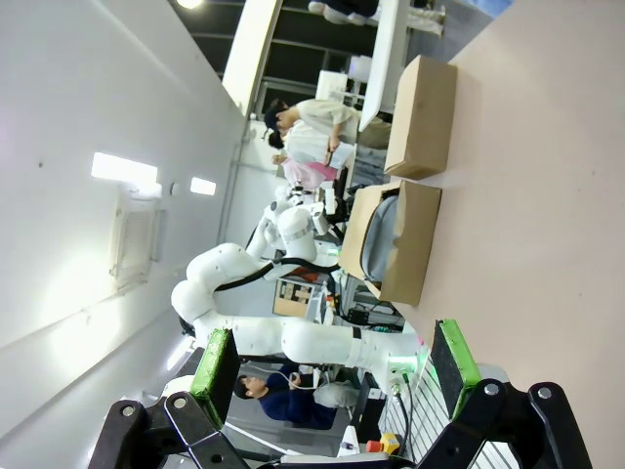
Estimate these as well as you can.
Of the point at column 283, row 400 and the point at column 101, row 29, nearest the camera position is the point at column 101, row 29.
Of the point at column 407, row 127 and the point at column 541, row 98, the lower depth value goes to the point at column 541, row 98.
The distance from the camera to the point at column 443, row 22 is 330.6 cm.
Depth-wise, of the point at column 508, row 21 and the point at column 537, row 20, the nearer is the point at column 537, row 20.
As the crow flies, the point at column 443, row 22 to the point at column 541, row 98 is 391.8 cm.
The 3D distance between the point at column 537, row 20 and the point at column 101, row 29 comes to 242.2 cm.
